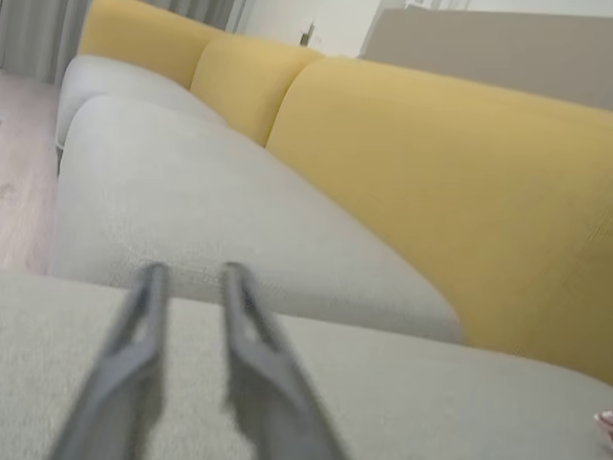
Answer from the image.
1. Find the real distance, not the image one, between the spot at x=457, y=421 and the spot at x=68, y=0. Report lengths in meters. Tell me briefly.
That's roughly 3.47m.
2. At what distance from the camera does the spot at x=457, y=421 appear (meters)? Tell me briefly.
It's roughly 0.39m from the lens.
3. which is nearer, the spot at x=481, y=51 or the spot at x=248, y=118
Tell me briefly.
The spot at x=481, y=51 is nearer.
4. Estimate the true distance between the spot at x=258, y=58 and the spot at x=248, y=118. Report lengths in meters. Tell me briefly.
About 0.25m, straight-line.
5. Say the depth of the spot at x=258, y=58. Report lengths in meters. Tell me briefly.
1.88m.
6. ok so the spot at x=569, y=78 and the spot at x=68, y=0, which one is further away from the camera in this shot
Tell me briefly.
The spot at x=68, y=0 is the farther one.
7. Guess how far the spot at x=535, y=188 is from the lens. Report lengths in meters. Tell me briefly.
Roughly 0.82m.
